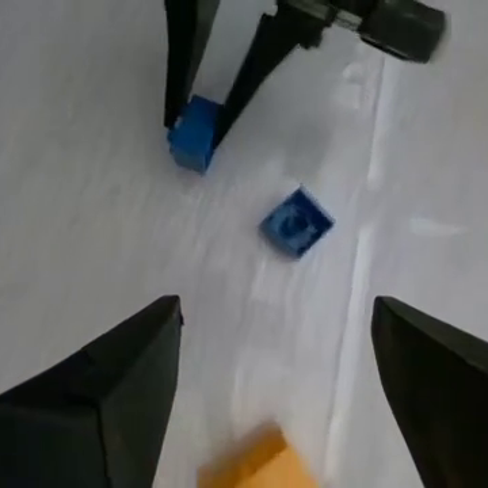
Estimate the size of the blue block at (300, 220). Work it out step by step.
Physical size ≈ 3.5 cm
Opposite edges: (275, 244), (318, 205)
Size in the image = √((318 − 275)² + (244 − 205)²) = 58 px
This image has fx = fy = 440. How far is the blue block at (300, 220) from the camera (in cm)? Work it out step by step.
Depth = focal length × physical size ÷ size in the image = 440 × 3.5 ÷ 58 = 26.6 cm
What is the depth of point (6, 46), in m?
0.297
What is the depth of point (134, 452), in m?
0.072
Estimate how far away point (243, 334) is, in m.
0.284
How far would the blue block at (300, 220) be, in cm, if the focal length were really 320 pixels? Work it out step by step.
Depth = focal length × physical size ÷ size in the image = 320 × 3.5 ÷ 58 = 19.3 cm
